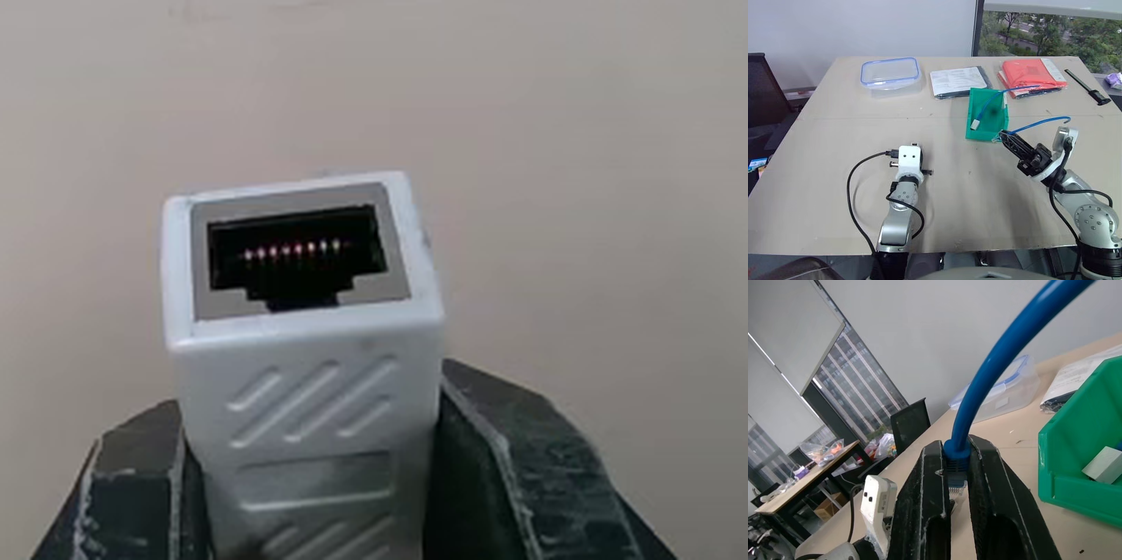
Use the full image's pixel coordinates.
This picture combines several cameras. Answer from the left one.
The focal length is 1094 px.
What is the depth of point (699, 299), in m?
0.117
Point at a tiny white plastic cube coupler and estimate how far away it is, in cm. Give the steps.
Pixel: (304, 381)
Opposite edges: (180, 401), (440, 370)
Span in pixels = √((440 - 180)² + (401 - 370)²) = 262 px
Physical span ≈ 2.0 cm
Distance from the camera = focal length × physical span / span in pixels = 1094 × 2.0 / 262 = 8.4 cm
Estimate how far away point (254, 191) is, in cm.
9.0
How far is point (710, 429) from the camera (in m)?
0.106
